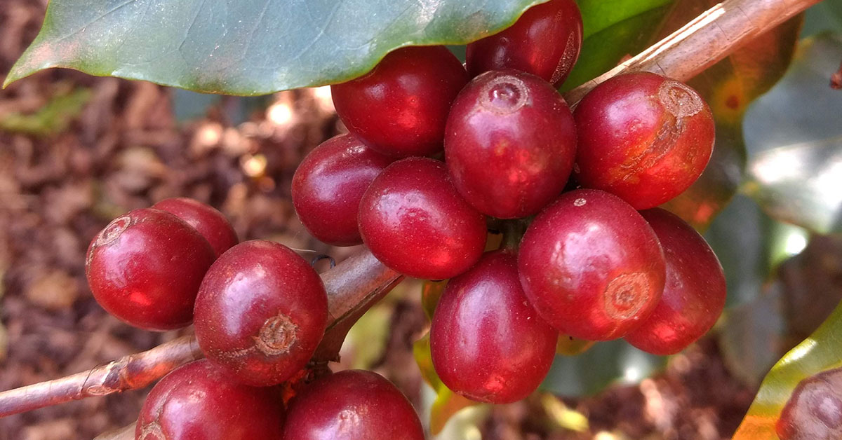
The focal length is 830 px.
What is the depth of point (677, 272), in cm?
9.2
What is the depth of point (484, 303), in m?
0.087
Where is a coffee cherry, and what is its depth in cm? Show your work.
Pixel: (491, 335)
Edge pixels: (479, 260), (501, 402)
Apparent span = √((501 - 479)² + (402 - 260)²) = 144 px
Physical span ≈ 1.5 cm
Distance = focal length · physical span / apparent span = 830 · 1.5 / 144 = 8.6 cm
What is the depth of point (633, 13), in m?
0.117
